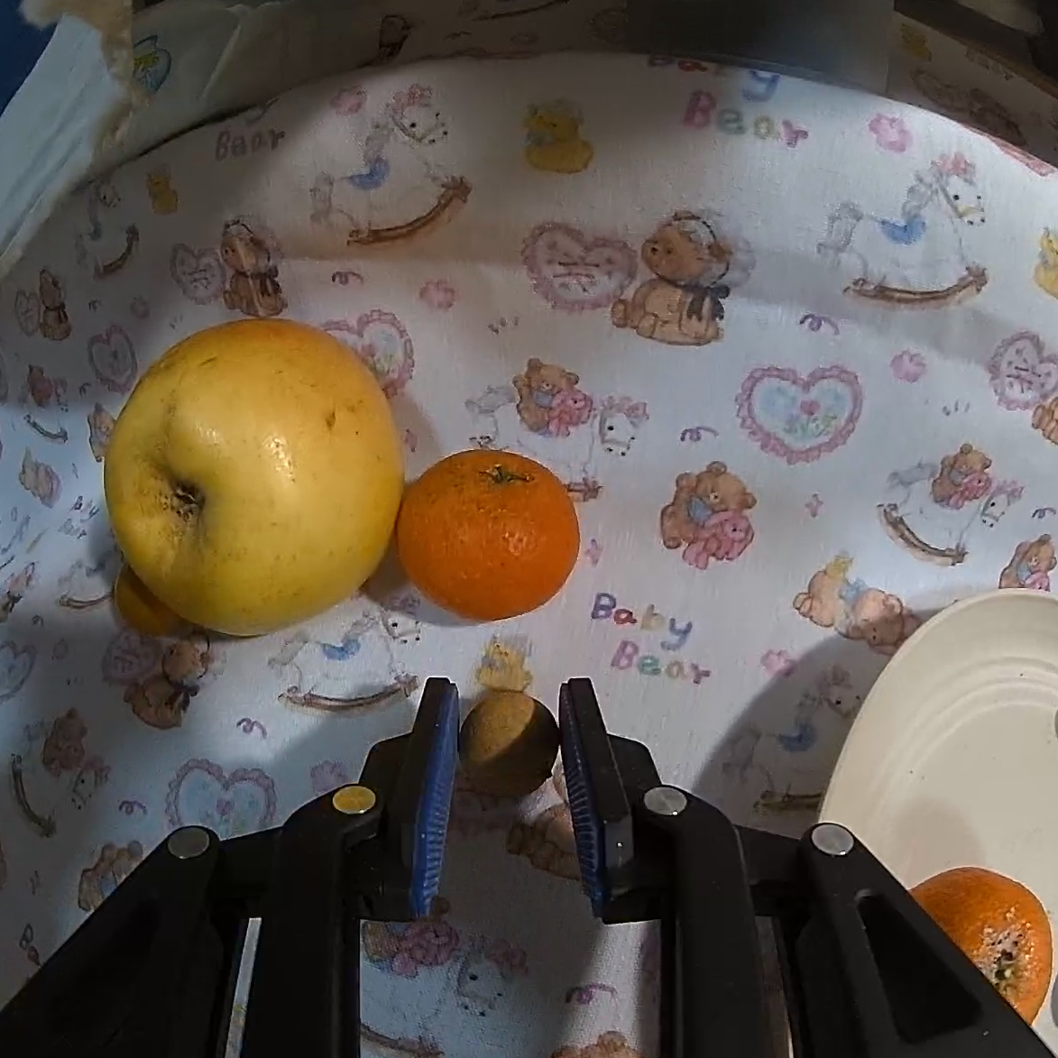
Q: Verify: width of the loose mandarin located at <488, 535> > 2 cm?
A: Yes.
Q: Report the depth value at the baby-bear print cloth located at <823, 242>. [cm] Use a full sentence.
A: The camera sees the baby-bear print cloth located at <823, 242> at a depth of 9.9 cm.
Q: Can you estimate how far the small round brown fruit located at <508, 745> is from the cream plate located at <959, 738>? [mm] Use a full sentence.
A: The actual distance between the cream plate located at <959, 738> and the small round brown fruit located at <508, 745> is close to 124 mm.
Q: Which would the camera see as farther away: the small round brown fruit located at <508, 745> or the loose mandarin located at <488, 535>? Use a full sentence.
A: Measured from the camera, the farther of the small round brown fruit located at <508, 745> and the loose mandarin located at <488, 535> is the loose mandarin.
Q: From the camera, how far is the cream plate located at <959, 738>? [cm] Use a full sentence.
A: Relative to the camera, the cream plate located at <959, 738> sits at a depth of 10.8 cm.
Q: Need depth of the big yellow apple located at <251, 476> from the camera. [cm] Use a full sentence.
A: The distance from the camera to the big yellow apple located at <251, 476> is 10.9 cm.
